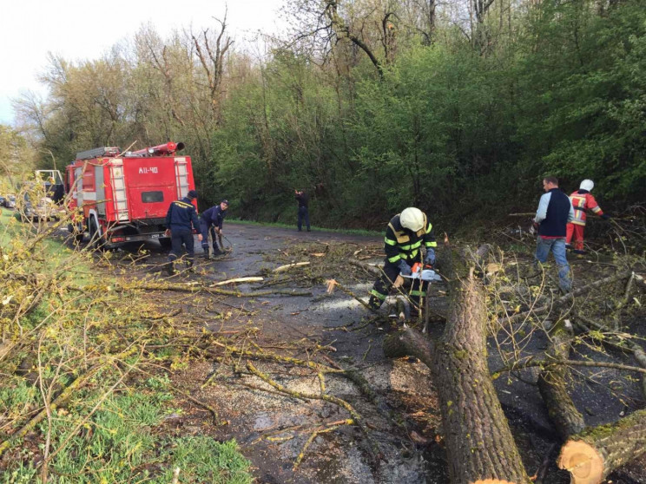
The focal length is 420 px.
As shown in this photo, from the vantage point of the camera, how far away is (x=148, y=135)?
28.7 m

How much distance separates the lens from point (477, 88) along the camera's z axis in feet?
37.9

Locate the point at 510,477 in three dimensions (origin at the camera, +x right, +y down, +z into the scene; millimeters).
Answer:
(969, 1221, 2156)

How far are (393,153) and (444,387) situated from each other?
1029 centimetres

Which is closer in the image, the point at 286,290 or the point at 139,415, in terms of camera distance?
the point at 139,415

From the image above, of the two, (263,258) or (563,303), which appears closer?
(563,303)

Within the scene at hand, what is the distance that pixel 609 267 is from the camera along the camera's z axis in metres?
7.24

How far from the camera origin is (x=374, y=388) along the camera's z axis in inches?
148

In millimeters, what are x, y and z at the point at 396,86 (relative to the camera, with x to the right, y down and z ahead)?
(2387, -5071, 13547)

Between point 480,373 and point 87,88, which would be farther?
point 87,88

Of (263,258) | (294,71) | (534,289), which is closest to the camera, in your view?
(534,289)

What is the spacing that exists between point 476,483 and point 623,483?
110 centimetres

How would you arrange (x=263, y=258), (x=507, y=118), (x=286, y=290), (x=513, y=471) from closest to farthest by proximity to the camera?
(x=513, y=471) < (x=286, y=290) < (x=263, y=258) < (x=507, y=118)

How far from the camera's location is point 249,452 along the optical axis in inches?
115

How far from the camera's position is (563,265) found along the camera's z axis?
17.4ft

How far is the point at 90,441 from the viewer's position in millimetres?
2838

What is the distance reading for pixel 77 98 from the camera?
3108 centimetres

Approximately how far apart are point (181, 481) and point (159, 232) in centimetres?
952

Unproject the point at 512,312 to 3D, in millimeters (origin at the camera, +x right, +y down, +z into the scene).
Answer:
(2287, 853, 5020)

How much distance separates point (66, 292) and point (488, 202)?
435 inches

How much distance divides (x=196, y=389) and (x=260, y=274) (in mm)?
4554

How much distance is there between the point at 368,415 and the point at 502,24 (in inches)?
679

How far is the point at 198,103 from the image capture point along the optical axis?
27.1 metres
